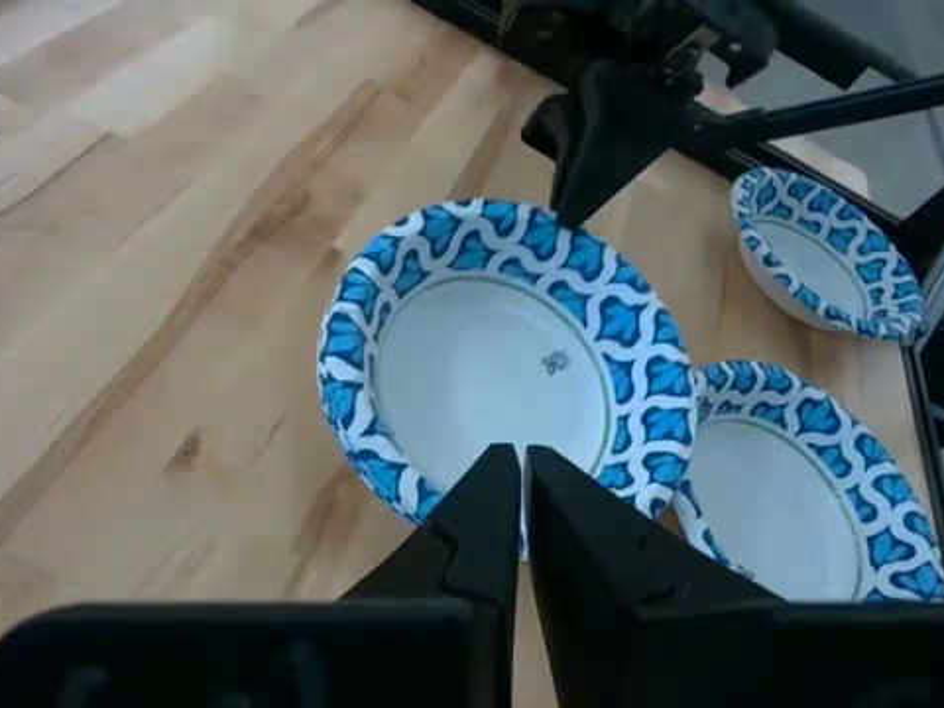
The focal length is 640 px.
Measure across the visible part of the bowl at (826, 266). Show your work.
True size ≈ 17.7 cm
Edge pixels: (739, 178), (899, 338)
Size in pixels = sqrt((899 - 739)^2 + (338 - 178)^2) = 226 px
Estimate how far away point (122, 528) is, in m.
0.257
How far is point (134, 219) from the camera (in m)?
0.343
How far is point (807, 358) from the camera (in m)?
0.494
